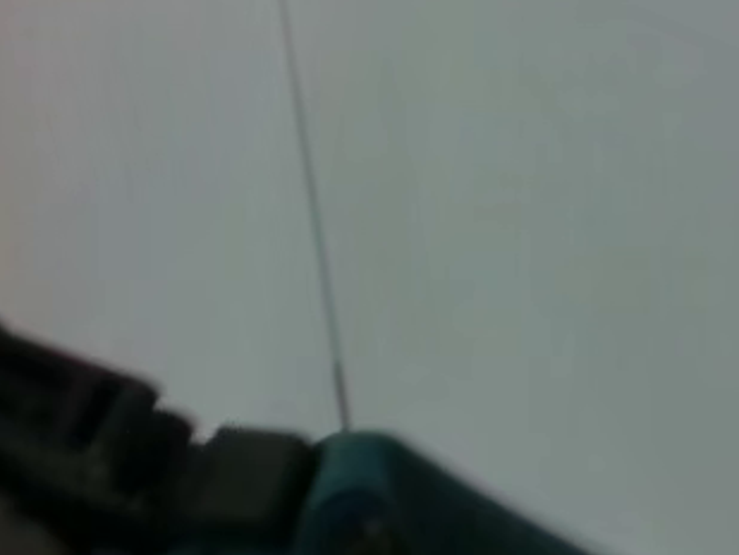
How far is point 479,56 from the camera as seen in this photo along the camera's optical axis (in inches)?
19.66

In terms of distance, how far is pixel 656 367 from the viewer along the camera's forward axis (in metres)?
0.474

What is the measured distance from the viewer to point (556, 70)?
473 millimetres

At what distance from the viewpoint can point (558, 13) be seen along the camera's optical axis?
0.465 m

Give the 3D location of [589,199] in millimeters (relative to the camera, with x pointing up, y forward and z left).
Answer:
(26, 477, -73)

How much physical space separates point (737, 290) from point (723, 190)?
0.031 metres

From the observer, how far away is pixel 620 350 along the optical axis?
485mm

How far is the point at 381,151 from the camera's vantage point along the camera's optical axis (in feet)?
1.831

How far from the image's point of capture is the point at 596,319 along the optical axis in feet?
1.607

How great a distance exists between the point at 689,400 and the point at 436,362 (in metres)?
0.129

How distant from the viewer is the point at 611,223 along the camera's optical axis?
47.3 centimetres

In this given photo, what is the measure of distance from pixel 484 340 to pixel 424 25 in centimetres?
11.8

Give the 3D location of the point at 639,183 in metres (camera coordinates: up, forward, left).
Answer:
(0.030, 0.458, -0.086)

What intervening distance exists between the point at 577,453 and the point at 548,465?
0.061ft

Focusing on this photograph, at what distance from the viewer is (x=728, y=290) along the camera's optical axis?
44.0 cm

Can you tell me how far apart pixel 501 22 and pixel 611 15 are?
49 millimetres

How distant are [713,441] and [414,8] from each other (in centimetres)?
18.5

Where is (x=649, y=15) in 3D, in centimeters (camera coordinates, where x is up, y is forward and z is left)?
(7.9, 43.6, -8.5)
